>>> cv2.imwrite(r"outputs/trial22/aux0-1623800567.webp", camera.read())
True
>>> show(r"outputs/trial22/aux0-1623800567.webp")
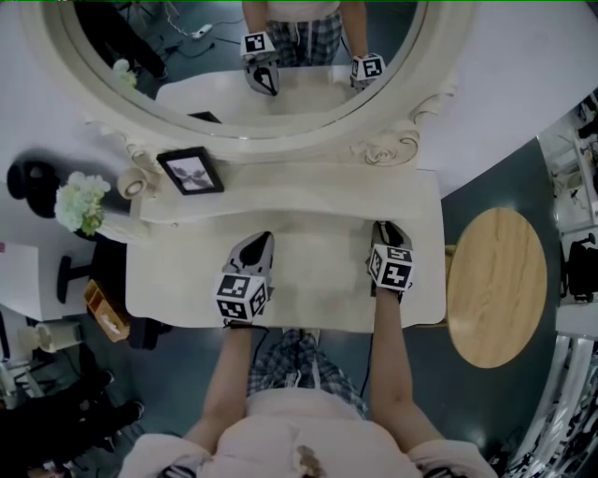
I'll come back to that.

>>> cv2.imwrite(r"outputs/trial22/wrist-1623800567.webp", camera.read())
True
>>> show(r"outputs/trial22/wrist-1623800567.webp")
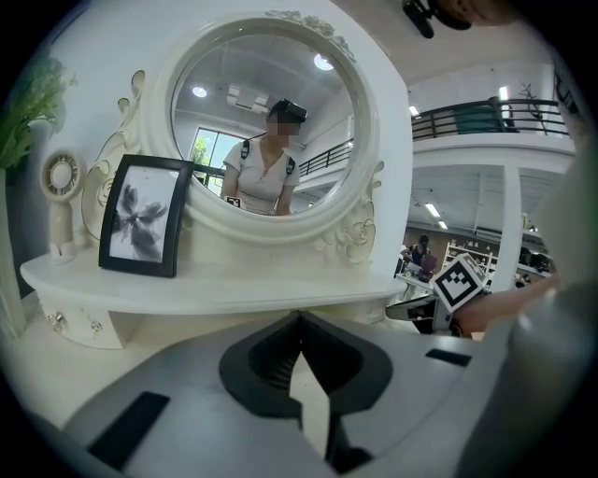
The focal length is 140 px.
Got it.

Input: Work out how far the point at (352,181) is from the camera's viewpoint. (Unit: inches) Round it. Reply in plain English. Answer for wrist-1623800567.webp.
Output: Approximately 12 in.
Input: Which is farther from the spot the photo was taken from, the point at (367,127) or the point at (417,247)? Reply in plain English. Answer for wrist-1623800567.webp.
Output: The point at (417,247) is the more distant one.
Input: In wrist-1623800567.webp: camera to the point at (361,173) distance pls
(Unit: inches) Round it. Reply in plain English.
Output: It's about 12 in away.
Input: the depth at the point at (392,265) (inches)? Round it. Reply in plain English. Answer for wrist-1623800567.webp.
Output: Its depth is about 23 in.
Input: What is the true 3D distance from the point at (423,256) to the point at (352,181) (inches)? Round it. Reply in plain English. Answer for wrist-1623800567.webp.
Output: My estimate is 104 in.
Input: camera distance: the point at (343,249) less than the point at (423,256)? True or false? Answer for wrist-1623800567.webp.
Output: True.
